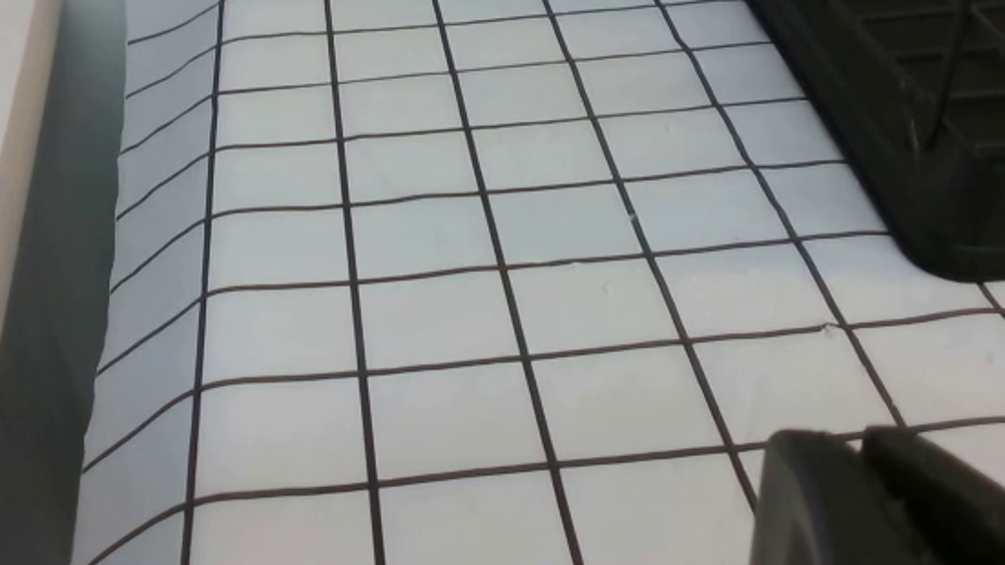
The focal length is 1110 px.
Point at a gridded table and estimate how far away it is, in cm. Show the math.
Pixel: (422, 288)
Endpoints: (114, 279), (927, 276)
Span in pixels = sqrt((927 - 114)^2 + (279 - 276)^2) = 813 px
Actual span ≈ 29.4 cm
Distance = focal length * actual span / span in pixels = 1110 * 29.4 / 813 = 40.1 cm
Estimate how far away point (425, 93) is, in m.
0.479
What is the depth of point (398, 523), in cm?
32.5
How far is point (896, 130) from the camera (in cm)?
42.1
